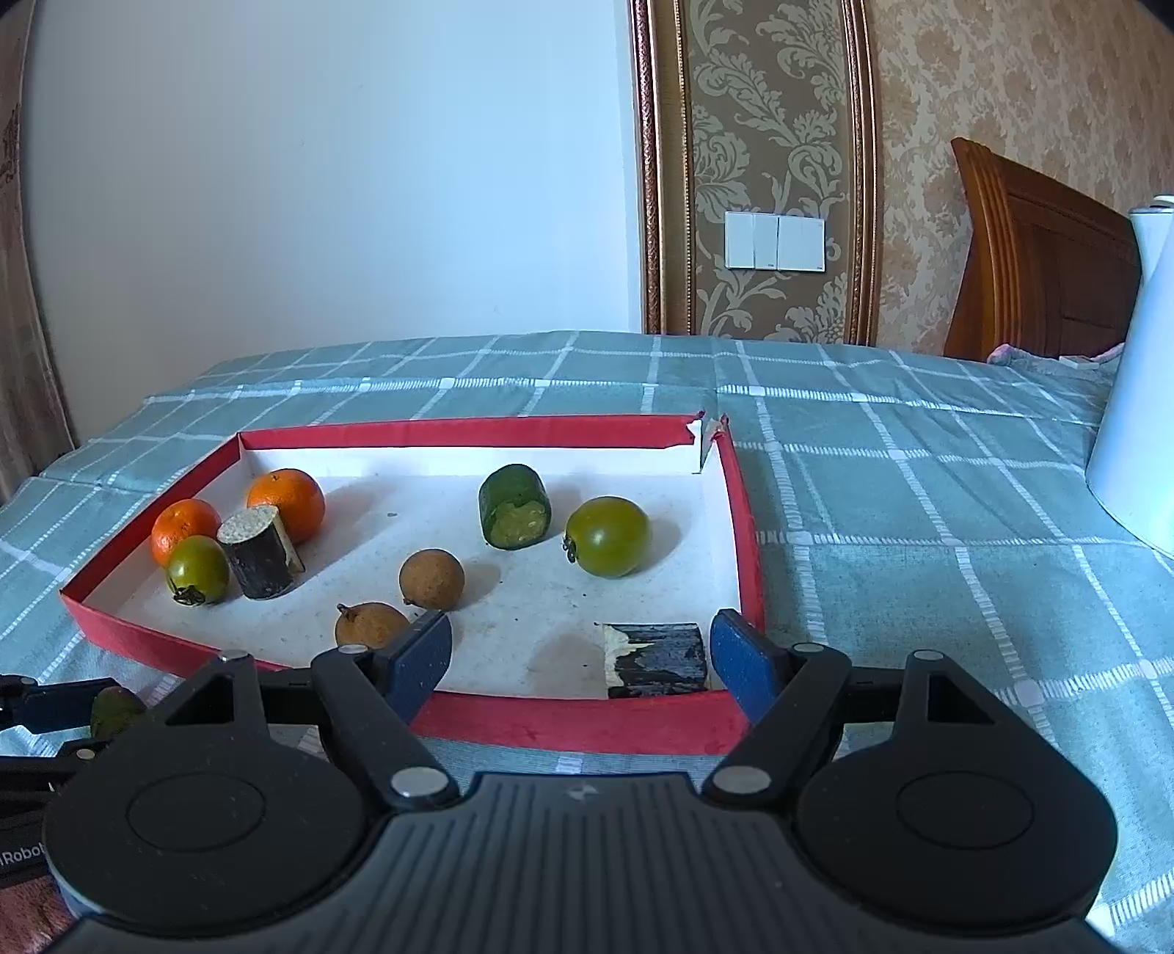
Suppose the brown round fruit located at [430, 577] is pushed on its left side, camera view. Does it slide toward the smooth round green tomato located at [609, 534]?
yes
Suppose the camera faces due south. Is the brown round fruit located at [430, 577] on the east or west side of the smooth round green tomato located at [609, 534]?
east
